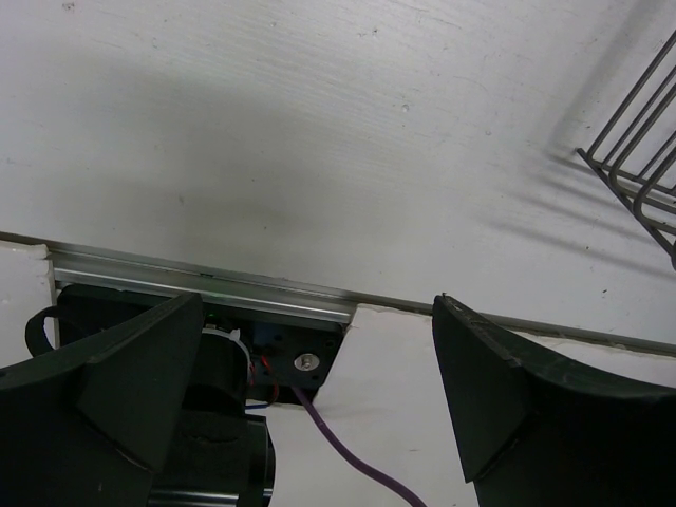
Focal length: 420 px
Input: distance camera the spot at pixel (297, 489)
Output: ~458mm.
Input: Say which is more distant from the camera: the spot at pixel (130, 408) or the spot at pixel (223, 203).
Output: The spot at pixel (223, 203).
Input: Tell me by how much the spot at pixel (569, 141) is farther from the camera than the spot at pixel (527, 408).
Output: ~175mm.
Input: What's the 3D distance the spot at pixel (297, 489) to the spot at pixel (569, 141)?
Output: ~429mm.
Input: What's the depth to the spot at pixel (306, 274)?
Output: ~289mm.
